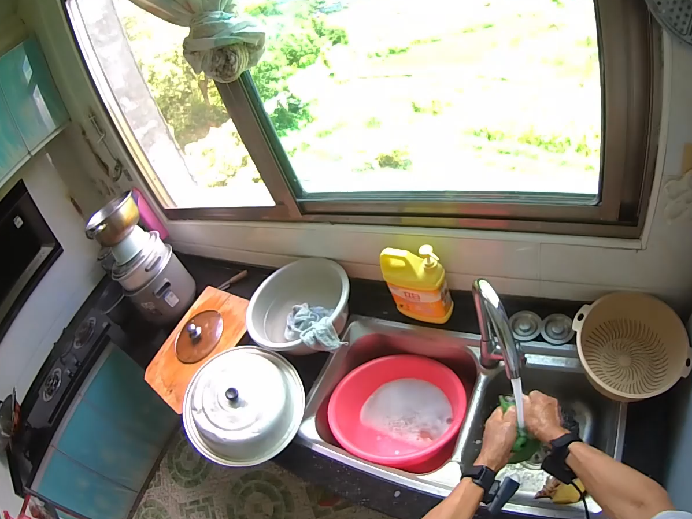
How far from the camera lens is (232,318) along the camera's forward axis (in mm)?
1138

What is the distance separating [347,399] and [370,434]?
0.436 ft

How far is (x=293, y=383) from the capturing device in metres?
0.831

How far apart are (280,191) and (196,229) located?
26.67 inches

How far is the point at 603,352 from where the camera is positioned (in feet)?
2.025

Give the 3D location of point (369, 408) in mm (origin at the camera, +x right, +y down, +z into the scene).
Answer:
(55, 413, 919)

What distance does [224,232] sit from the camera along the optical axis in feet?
4.584

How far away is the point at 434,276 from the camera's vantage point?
0.759 metres

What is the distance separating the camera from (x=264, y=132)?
33.00 inches

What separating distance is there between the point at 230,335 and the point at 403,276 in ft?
2.025

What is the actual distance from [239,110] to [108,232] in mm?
710

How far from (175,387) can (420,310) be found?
810mm

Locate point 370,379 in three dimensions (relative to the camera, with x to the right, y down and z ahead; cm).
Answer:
(5.7, 31.2, 88.3)

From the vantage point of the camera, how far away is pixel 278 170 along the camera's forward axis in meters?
0.903

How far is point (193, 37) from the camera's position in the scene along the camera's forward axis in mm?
543

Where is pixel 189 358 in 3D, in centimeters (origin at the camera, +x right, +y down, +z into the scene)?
(-52.0, 32.4, 105.4)

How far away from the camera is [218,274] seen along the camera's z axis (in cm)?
194.9
